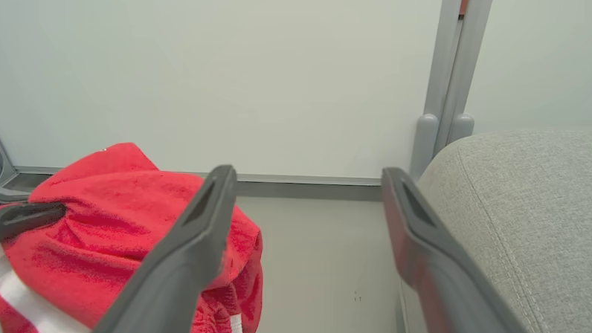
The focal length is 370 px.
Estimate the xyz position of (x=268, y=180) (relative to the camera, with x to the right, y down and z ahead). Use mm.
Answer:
(-63, 31, 830)

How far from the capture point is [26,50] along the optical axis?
2.294 feet

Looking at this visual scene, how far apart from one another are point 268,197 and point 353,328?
0.373 m

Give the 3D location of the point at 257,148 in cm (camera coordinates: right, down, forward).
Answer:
(-8.2, -3.9, 78.6)

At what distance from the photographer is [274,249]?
0.741 metres

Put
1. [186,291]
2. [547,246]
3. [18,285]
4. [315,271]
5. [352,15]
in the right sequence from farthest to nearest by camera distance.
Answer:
[315,271] → [352,15] → [547,246] → [18,285] → [186,291]

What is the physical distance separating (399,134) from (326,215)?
0.241m

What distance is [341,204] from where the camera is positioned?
2.803ft

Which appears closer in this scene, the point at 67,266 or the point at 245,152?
the point at 67,266

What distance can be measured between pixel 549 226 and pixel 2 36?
0.931 m

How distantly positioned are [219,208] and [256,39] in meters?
0.613

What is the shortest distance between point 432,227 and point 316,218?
73.5 cm

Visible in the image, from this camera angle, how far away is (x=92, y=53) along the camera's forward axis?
0.694 m

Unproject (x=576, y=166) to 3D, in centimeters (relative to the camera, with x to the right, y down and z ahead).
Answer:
(27.5, 0.1, 35.0)

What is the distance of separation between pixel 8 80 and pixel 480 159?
2.938 ft

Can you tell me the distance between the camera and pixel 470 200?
36.7cm

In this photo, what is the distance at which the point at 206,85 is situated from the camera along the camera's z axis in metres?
0.715

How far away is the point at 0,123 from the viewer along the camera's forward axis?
0.801 meters

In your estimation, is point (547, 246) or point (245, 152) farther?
point (245, 152)

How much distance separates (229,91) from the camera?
0.717m

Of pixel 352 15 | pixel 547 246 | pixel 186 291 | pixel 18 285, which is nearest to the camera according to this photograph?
pixel 186 291

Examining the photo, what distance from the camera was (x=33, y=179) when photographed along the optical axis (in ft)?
2.938
